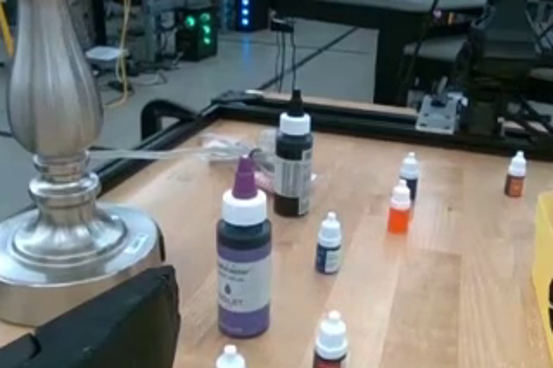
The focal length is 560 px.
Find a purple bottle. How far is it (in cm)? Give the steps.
Location: (244, 265)
Edges: (244, 154), (244, 337)
Span in pixels = 337 - 154 = 183 px
Actual span ~ 11.7 cm
Depth = focal length * actual span / span in pixels = 560 * 11.7 / 183 = 35.8 cm
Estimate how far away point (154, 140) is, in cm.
65.4
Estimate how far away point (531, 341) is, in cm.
37.4
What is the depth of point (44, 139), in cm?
34.8
